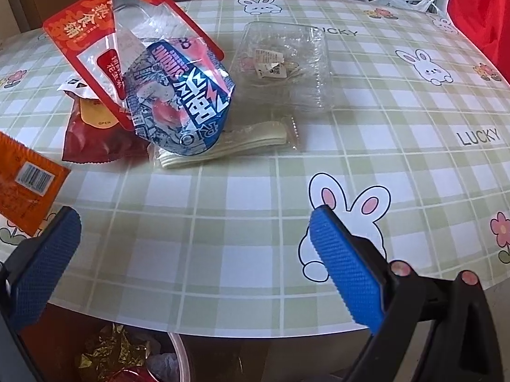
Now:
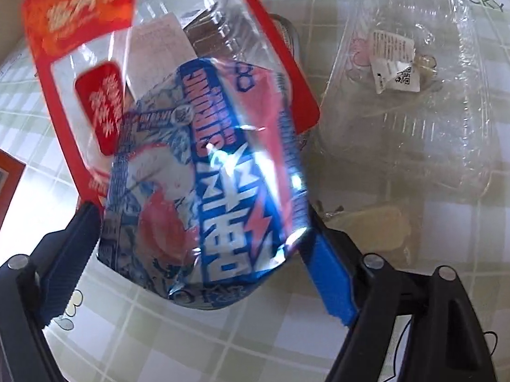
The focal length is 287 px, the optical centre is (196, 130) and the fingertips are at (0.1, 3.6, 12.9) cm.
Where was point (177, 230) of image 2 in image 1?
[173, 111]
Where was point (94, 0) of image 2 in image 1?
[93, 18]
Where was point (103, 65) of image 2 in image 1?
[109, 51]
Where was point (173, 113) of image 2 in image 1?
[152, 68]
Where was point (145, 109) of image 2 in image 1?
[135, 70]
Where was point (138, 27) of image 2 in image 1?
[117, 33]
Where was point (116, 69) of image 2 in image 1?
[115, 53]
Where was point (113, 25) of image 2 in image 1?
[108, 31]
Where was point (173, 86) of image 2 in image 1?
[147, 56]
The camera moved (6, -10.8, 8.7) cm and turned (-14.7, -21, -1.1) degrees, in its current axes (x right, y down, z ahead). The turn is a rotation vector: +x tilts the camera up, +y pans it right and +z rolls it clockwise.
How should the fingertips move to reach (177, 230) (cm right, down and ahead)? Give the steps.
Match in image 1: (173, 111)
Lens distortion: small
Corrected for the turn = (173, 111) rotated by (14.7, 21, 1.1) degrees = (284, 31)
Parallax in y = 31 − 230 = -199 px
Pixels from centre = 31 − 130 = -99 px
Depth = (focal length × move down − pixels from centre × move ahead) ÷ parallax = (287 × (-10.8) − (-99) × 8.7) ÷ (-199) = (-3099.6 − (-861.3)) ÷ (-199) = -2238.3 ÷ (-199) = 11.2 cm
Right of the camera ≈ -0.8 cm
Down from the camera ≈ 4.1 cm
Offset = (right, down, depth) − fingertips = (-0.8, 4.1, 11.2) − (0.1, 3.6, 12.9) = (-0.9, 0.5, -1.7) cm
If I closed now, would that point be between the fingertips? yes
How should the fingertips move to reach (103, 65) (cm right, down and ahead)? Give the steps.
Match in image 1: (109, 51)
Lens distortion: small
Corrected for the turn = (109, 51) rotated by (14.7, 21, 1.1) degrees = (216, -32)
Parallax in x = 216 − 103 = 113 px
Pixels from centre = 216 − 196 = 20 px
Depth = (focal length × move right − pixels from centre × move ahead) ÷ parallax = (287 × 6 − 20 × 8.7) ÷ 113 = (1722 − 174) ÷ 113 = 1548 ÷ 113 = 13.7 cm
Right of the camera ≈ -4.7 cm
Down from the camera ≈ -3.3 cm
Offset = (right, down, depth) − fingertips = (-4.7, -3.3, 13.7) − (0.1, 3.6, 12.9) = (-4.8, -6.9, 0.8) cm
If I closed now, would that point be between the fingertips? no
